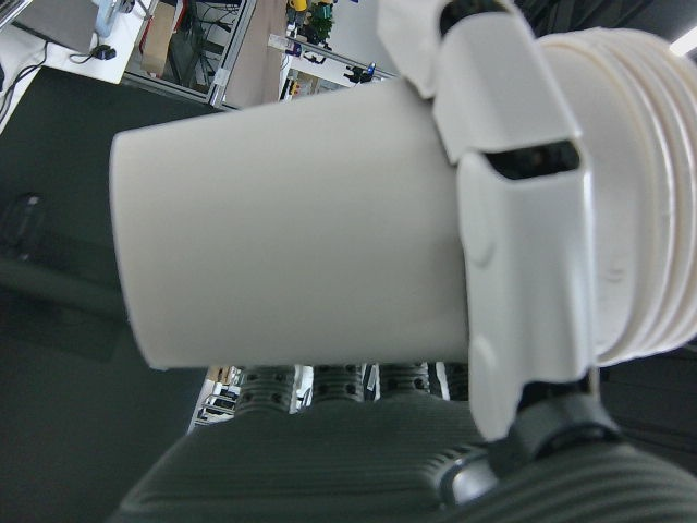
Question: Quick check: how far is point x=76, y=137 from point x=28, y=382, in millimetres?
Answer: 283 mm.

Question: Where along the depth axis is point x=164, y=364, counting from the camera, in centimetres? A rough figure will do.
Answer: 11 cm.

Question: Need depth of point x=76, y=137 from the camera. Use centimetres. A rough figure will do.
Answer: 60 cm.

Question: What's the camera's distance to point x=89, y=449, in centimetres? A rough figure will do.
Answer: 52 cm.

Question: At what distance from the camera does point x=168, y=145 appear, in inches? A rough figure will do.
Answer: 4 in.

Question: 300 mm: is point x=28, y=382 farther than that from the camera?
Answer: Yes.

